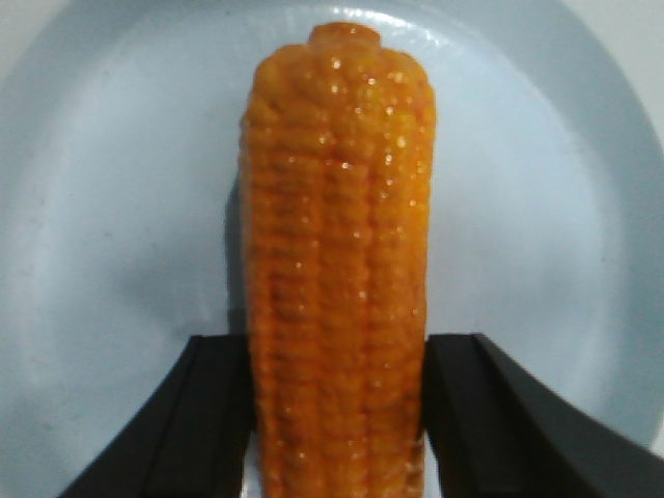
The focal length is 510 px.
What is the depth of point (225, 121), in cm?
14.0
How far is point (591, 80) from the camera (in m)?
0.15
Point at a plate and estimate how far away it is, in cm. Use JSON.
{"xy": [122, 101], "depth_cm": 13.6}
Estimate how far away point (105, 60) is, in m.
0.14
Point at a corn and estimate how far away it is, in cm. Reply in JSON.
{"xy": [339, 118], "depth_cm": 9.2}
